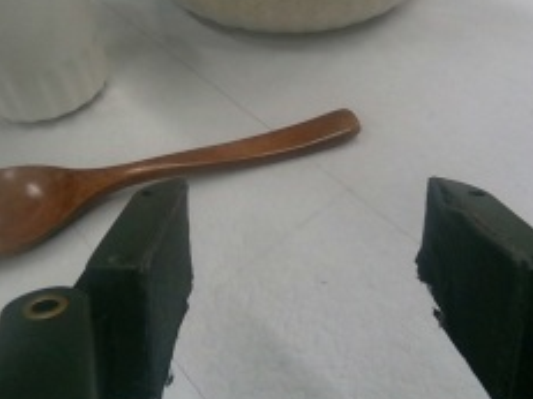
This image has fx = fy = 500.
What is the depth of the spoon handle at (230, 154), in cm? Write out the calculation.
True size ≈ 10.3 cm
Opposite edges: (124, 181), (359, 122)
Apparent size = √((359 - 124)² + (181 - 122)²) = 242 px
Distance from the camera = focal length · true size / apparent size = 500 · 10.3 / 242 = 21.3 cm
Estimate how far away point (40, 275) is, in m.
0.18
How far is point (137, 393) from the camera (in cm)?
7.4
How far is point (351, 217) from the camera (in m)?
0.19
